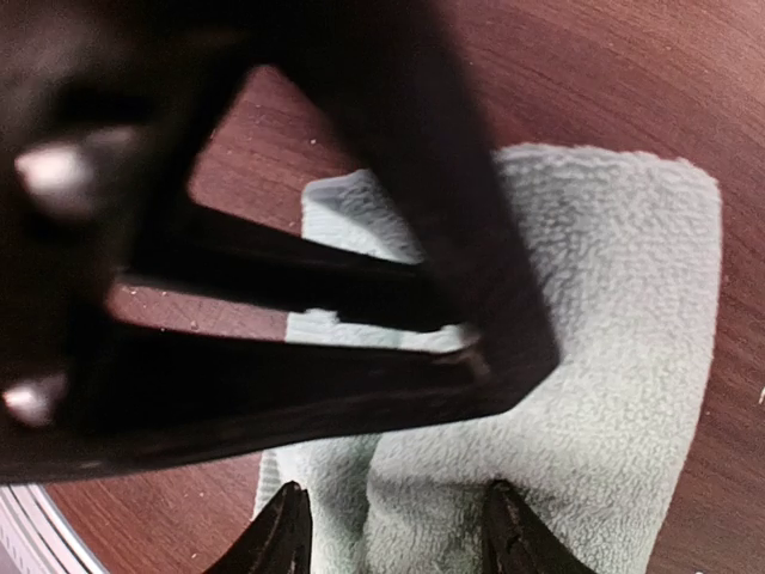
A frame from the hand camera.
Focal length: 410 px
L/R offset from the jaws to the towel seen at x=623, y=230 ... Right by 5 cm.
sensor-to-towel seen at x=623, y=230 distance ... 8 cm.
